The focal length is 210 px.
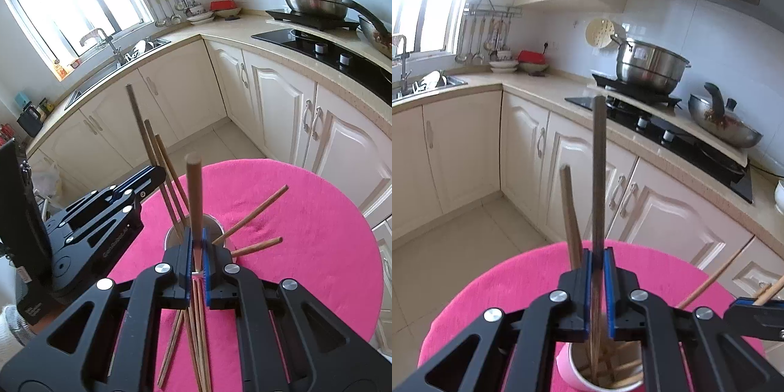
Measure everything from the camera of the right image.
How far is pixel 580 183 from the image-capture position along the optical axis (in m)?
0.80

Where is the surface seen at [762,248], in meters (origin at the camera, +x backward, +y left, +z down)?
(-0.409, -0.470, 0.139)

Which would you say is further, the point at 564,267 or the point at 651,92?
the point at 651,92

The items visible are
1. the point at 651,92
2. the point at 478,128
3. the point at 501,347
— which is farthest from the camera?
the point at 478,128

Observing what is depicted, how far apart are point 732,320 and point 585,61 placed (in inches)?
58.45

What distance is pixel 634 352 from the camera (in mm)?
151

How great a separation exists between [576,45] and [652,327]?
5.156 ft

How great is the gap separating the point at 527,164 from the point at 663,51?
784mm

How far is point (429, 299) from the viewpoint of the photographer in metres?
0.72

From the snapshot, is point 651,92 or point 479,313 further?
point 651,92

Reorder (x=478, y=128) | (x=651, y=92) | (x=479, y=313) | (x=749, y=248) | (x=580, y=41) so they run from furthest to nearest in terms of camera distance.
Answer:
(x=580, y=41) → (x=478, y=128) → (x=651, y=92) → (x=749, y=248) → (x=479, y=313)

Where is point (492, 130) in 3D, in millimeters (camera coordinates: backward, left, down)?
(-1028, 522, -360)

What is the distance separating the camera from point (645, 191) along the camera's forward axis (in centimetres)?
61.5

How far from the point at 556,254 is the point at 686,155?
1.566ft

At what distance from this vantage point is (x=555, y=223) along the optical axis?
3.399 ft

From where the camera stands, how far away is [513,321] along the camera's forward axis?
0.222ft

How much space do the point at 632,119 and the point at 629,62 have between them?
0.23m

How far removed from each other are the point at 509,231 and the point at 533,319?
4.045 ft

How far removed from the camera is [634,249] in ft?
1.23

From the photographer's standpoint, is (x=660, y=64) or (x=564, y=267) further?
(x=660, y=64)

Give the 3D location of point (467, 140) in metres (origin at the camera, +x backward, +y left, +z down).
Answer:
(-0.936, 0.626, -0.288)

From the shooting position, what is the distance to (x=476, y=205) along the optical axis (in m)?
1.24

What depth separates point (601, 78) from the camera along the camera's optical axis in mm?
714
